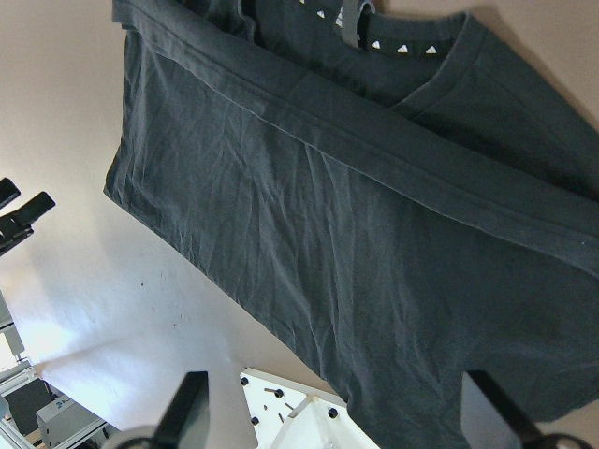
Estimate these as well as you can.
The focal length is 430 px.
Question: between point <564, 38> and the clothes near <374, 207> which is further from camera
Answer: the clothes near <374, 207>

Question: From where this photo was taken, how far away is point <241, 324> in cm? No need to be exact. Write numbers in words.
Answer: fifty-two centimetres

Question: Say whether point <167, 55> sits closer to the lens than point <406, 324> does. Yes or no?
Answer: no

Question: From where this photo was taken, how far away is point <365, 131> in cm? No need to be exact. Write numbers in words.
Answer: thirty-two centimetres

